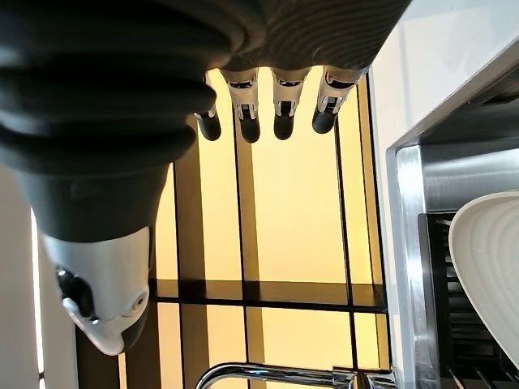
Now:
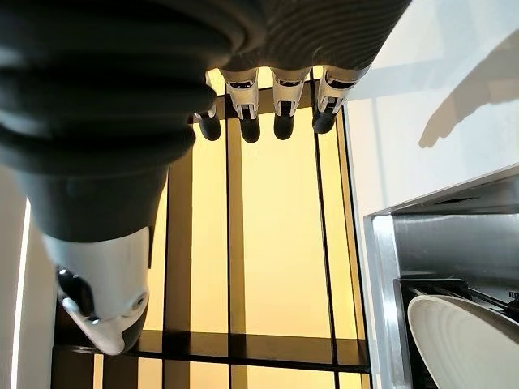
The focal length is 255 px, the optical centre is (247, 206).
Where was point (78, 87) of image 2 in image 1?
on the gripper
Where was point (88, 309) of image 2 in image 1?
on the gripper
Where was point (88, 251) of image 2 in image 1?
on the gripper
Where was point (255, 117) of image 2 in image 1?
on the gripper
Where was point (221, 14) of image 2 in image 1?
on the gripper
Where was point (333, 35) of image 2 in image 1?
on the gripper
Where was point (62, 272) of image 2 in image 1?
on the gripper
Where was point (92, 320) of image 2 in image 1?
on the gripper
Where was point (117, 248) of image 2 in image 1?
on the gripper
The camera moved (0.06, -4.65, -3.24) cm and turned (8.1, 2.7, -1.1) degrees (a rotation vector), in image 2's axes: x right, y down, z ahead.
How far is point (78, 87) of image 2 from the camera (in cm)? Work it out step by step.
In image 1: it moves with the camera, so can't triangulate
Depth ≈ 4.5 cm
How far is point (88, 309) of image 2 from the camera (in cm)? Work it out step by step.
In image 1: it moves with the camera, so can't triangulate
Depth ≈ 6.9 cm
